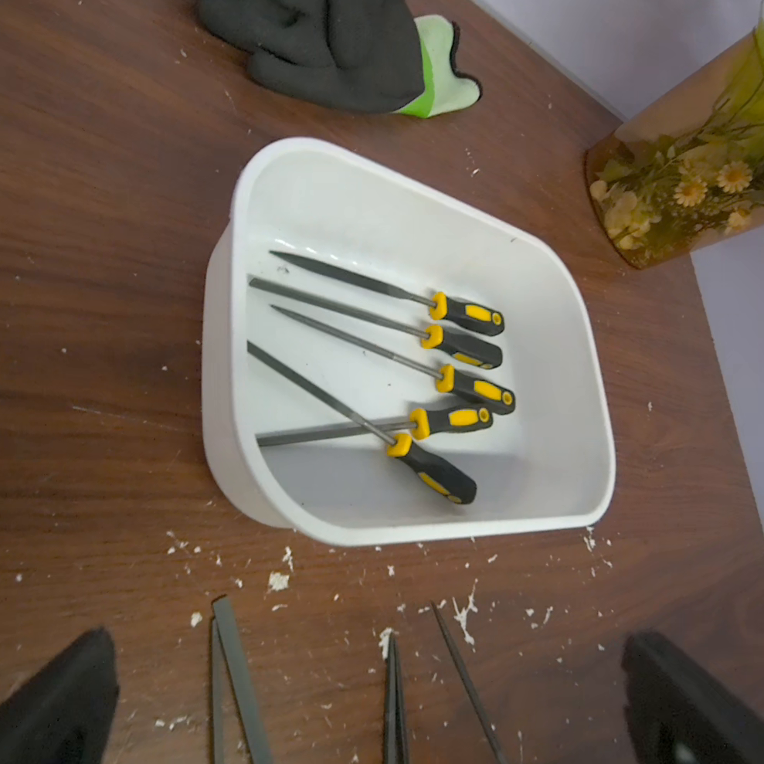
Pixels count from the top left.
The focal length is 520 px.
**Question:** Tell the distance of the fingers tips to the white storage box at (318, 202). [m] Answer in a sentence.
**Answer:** The gap between the jaw tips and the white storage box at (318, 202) is about 0.205 m.

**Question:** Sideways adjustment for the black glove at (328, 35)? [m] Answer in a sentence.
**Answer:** Lining my fingers up with the black glove at (328, 35) takes a sideways move of 0.022 m to the left.

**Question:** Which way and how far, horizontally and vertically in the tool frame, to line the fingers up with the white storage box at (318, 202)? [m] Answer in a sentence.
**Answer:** The sideways and vertical offset from the gripper's axis to the white storage box at (318, 202) is 0.022 m to the left and 0.030 m up.

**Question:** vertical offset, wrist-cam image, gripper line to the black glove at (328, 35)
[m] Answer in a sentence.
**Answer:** To bring the jaws onto the black glove at (328, 35) vertically in the wrist view, the gripper should travel 0.105 m up.

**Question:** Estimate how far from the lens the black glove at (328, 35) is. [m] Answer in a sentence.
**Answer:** The black glove at (328, 35) lies at roughly 0.339 m from the camera.

